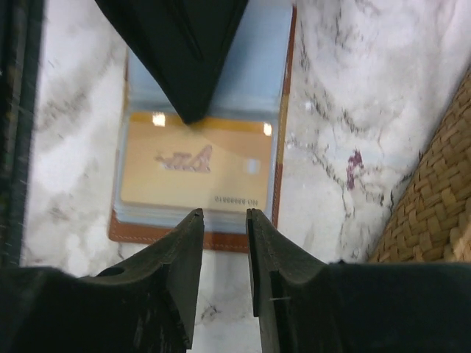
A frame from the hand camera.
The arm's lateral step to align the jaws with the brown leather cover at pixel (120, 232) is 6.9cm to the left.
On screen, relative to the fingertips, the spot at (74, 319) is lower.
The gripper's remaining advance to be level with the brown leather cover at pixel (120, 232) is 1.1cm.
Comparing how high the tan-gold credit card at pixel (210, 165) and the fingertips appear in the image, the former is higher.
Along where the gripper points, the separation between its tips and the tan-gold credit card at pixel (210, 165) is 3.5cm.
